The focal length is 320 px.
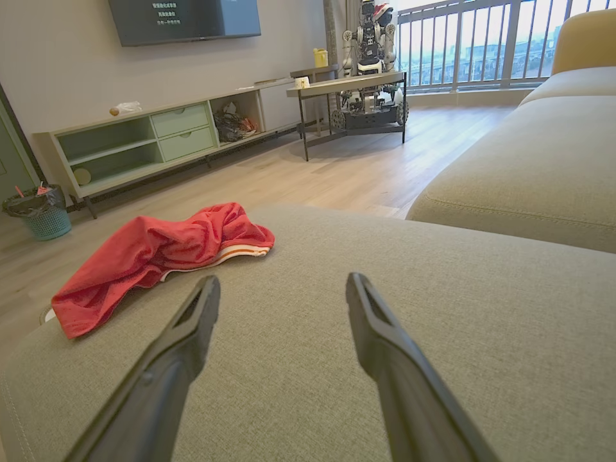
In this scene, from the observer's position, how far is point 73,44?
5.948 feet

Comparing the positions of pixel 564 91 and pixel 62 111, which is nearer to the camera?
pixel 564 91

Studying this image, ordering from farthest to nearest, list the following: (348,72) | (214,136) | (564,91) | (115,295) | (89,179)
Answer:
1. (348,72)
2. (214,136)
3. (89,179)
4. (564,91)
5. (115,295)

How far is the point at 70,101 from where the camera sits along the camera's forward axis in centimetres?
185.2

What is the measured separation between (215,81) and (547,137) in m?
2.477

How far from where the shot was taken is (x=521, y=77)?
332.3 cm

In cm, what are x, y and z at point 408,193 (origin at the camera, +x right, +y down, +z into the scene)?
(46.9, -17.4, 155.9)

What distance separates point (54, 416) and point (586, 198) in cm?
72.1

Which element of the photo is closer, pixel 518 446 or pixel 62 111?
pixel 518 446

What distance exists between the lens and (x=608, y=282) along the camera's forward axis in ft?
0.934

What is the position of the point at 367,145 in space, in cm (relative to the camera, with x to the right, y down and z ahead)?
(44.1, -63.5, 247.1)

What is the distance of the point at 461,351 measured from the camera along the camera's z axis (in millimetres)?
230

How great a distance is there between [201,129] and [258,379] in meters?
2.252

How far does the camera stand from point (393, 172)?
184.8 cm

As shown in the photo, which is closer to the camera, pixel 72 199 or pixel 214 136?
pixel 72 199

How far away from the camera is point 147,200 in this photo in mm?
1961

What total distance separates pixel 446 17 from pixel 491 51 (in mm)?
587

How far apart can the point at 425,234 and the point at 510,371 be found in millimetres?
219

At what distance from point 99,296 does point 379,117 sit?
2913 millimetres

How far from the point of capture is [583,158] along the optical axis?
0.616m

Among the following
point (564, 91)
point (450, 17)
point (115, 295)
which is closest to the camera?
point (115, 295)

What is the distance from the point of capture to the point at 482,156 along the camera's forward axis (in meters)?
0.733

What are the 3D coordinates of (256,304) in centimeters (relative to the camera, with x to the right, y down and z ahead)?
(-5.1, 7.4, 30.9)
